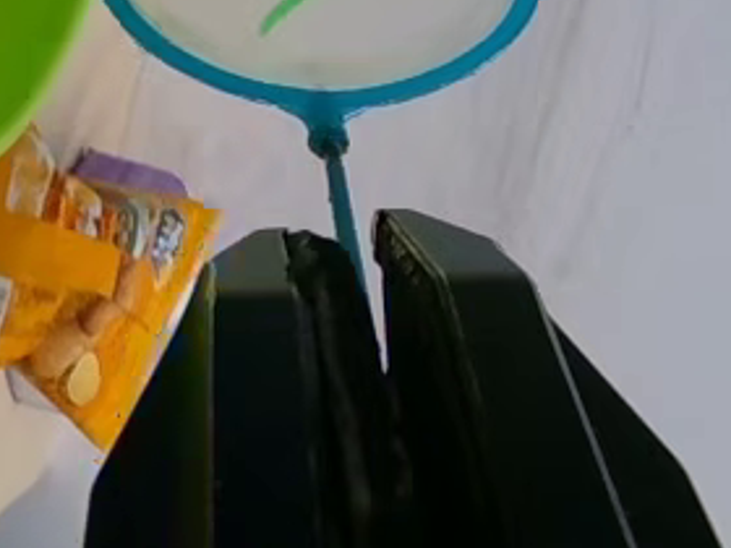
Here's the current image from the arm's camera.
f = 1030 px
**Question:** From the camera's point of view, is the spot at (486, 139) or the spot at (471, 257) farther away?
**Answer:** the spot at (486, 139)

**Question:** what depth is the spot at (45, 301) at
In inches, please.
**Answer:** 17.4 inches

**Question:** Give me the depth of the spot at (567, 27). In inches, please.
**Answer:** 27.5 inches

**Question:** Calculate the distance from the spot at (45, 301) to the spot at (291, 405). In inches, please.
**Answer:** 15.8 inches

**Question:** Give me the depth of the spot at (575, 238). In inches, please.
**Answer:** 28.5 inches

